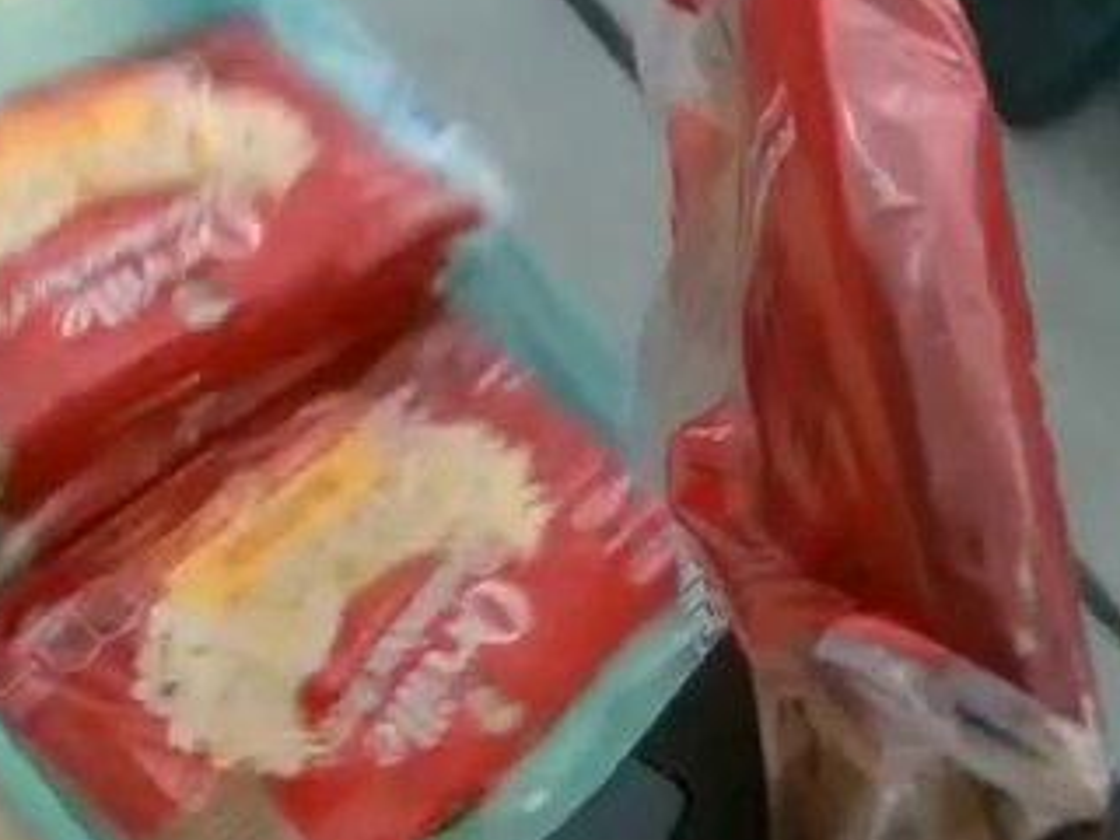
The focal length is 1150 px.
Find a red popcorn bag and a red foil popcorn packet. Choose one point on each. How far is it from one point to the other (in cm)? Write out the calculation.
Red popcorn bag: pixel (19, 292), depth ≈ 26.3 cm
Red foil popcorn packet: pixel (299, 652), depth ≈ 25.8 cm
Gap in the image plane ≈ 10.7 cm
Depth gap = 26.3 − 25.8 = 0.5 cm
Distance = √(gap in the image plane² + depth gap²) = √(10.7² + 0.5²) = 10.7 cm
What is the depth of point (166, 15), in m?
0.330
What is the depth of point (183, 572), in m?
0.262
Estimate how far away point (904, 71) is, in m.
0.089
